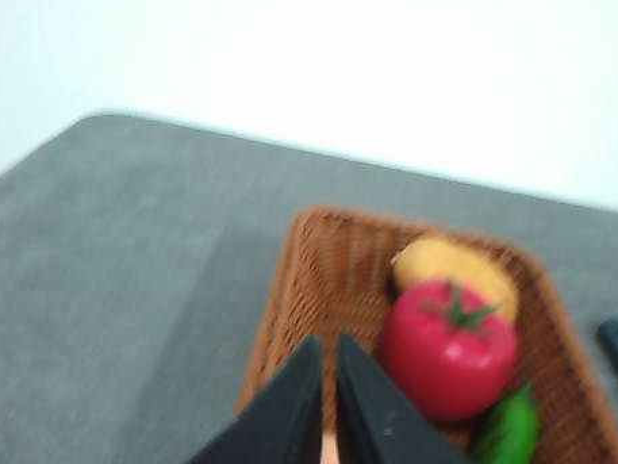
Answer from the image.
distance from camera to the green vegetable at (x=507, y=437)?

about 33.9 cm

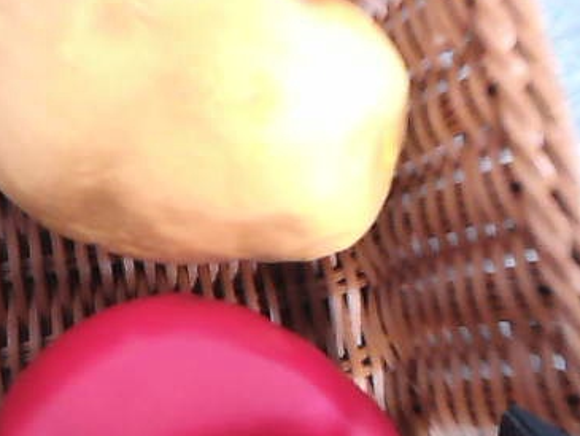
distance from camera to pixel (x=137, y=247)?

about 14.0 cm

